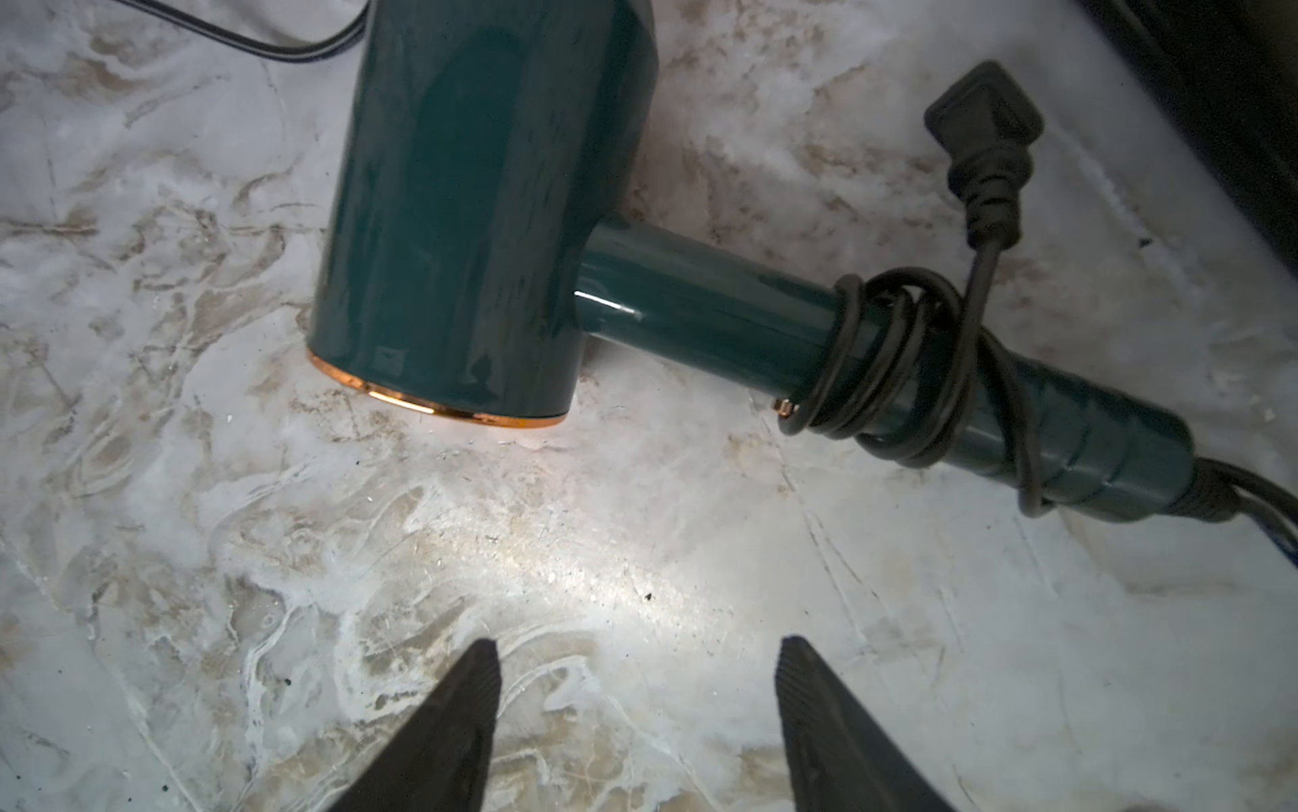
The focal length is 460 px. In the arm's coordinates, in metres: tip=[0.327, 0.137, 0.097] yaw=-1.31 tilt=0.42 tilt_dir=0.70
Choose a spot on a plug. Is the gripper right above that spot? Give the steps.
Plug: at (982, 120)
Going straight down, the gripper lands at: (682, 524)
Gap right in the picture ≈ 0.081 m
Gap up in the picture ≈ 0.119 m
Picture right, in the arm's axes = (cos(yaw), sin(yaw)) = (cos(-1.31), sin(-1.31)) = (0.258, -0.966)
Picture up, in the arm's axes = (-sin(yaw), cos(yaw)) = (0.966, 0.258)
Move = gap right * picture right + gap up * picture up = 0.081 * (0.258, -0.966) + 0.119 * (0.966, 0.258) = (0.136, -0.048) m
Target = tip + move = (0.327, 0.137) + (0.136, -0.048) = (0.463, 0.089) m
Length of the move = sqrt(0.136^2 + (-0.048)^2) = 0.144 m
Lined up (within 0.02 m)? 0.144 >= 0.02, so no
